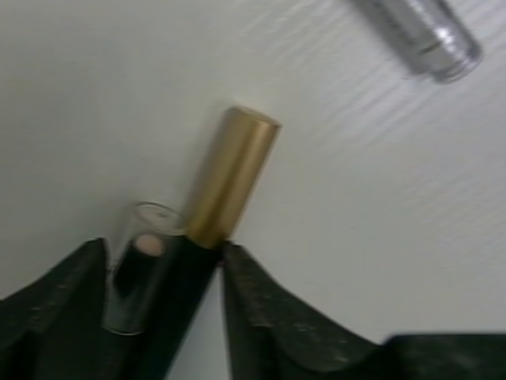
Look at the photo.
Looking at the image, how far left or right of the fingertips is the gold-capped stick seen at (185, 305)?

Right by 0.6 cm

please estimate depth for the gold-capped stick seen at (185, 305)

15.1 cm

